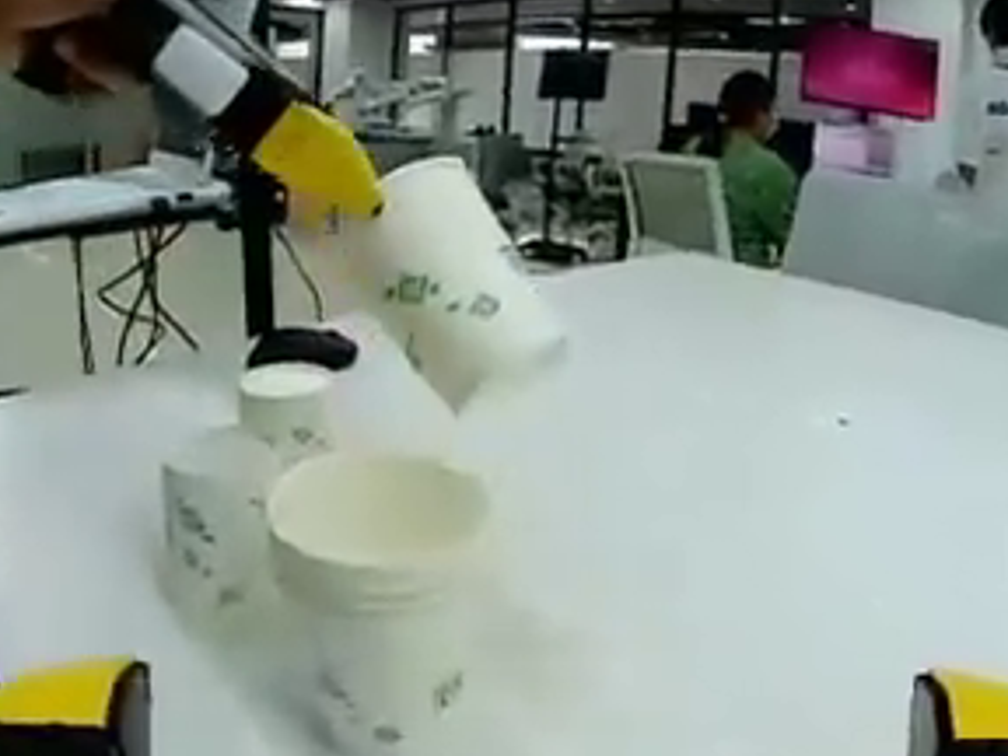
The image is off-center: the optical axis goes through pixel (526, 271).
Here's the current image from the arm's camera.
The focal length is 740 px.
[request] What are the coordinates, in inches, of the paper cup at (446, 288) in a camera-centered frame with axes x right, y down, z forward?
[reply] (-1.1, -0.5, 10.5)
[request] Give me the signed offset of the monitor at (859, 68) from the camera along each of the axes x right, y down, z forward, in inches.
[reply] (56.3, -43.3, 109.3)
